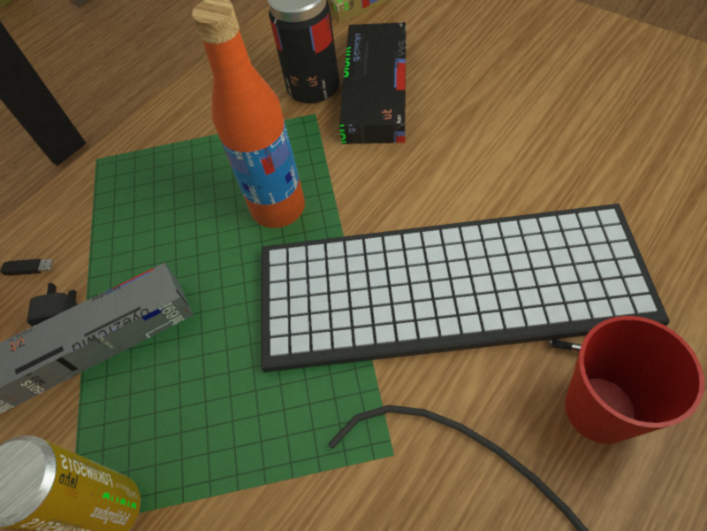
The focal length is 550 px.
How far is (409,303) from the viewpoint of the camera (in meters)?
0.50

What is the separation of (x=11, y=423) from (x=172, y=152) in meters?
0.33

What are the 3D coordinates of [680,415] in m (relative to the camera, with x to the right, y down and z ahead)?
(0.214, 0.098, 0.362)

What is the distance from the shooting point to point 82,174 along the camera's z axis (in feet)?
2.12

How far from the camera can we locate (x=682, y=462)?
0.43 meters

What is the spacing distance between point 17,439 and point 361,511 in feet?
0.81

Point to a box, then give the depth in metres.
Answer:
(374, 85), 0.638 metres

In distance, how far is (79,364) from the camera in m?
0.50

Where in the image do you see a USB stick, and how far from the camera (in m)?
(26, 266), 0.572 m

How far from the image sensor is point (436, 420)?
45.7 cm

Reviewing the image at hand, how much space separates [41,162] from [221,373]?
181.3 cm

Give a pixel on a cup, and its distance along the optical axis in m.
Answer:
[632,380], 0.443 m

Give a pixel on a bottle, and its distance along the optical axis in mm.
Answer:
[248,120], 457 mm

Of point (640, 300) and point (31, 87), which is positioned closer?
point (640, 300)

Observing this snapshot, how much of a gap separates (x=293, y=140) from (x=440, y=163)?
0.17 m

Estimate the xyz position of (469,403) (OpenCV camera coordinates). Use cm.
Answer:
(9.9, 11.7, 46.7)

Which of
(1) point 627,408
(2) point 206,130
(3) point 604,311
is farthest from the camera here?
(2) point 206,130

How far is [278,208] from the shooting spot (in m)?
0.55

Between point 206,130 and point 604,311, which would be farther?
point 206,130

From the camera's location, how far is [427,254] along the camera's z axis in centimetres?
52.7

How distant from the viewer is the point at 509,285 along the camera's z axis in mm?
502
